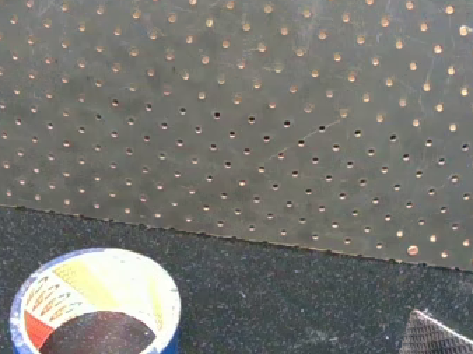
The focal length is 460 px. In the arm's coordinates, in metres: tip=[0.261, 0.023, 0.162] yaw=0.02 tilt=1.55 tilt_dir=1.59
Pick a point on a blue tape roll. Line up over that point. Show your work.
Blue tape roll: pixel (97, 335)
Where the gripper would land: below the image
Offset right in the image ≈ -0.051 m
Offset up in the image ≈ 0.130 m
Image right, in the arm's axes = (cos(yaw), sin(yaw)) = (cos(0.02), sin(0.02)) = (1.000, 0.020)
Image up, in the arm's axes = (-sin(yaw), cos(yaw)) = (-0.020, 1.000)
Move = offset right × image right + offset up × image up = -0.051 × (1.000, 0.020) + 0.130 × (-0.020, 1.000) = (-0.054, 0.129) m
Goal = tip + move = (0.261, 0.023) + (-0.054, 0.129) = (0.207, 0.152) m
Length of the move = √((-0.054)² + 0.129²) = 0.140 m
Lined up already (within 0.02 m)? 0.140 ≥ 0.02, so no
